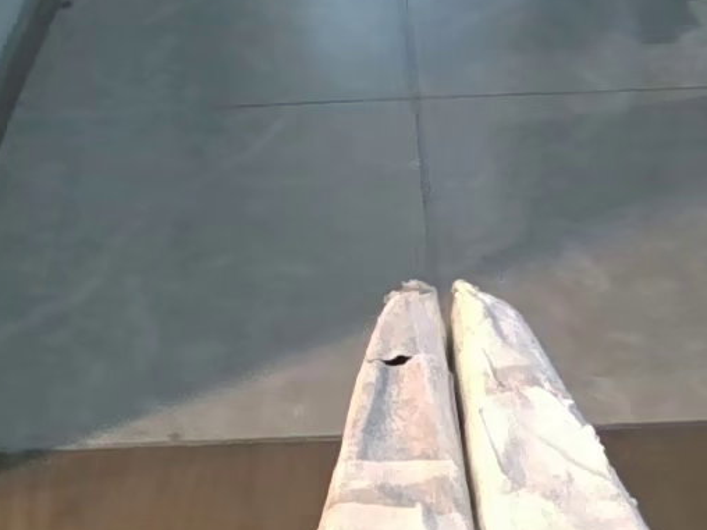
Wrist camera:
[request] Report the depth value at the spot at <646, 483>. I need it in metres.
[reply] approx. 0.890 metres
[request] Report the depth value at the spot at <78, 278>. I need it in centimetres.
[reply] approx. 113.7 centimetres
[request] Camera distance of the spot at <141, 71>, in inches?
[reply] approx. 58.8 inches
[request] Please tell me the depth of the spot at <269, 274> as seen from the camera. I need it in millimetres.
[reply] approx. 1131 millimetres
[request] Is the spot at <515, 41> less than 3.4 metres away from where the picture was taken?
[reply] yes
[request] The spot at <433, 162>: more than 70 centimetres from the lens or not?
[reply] yes
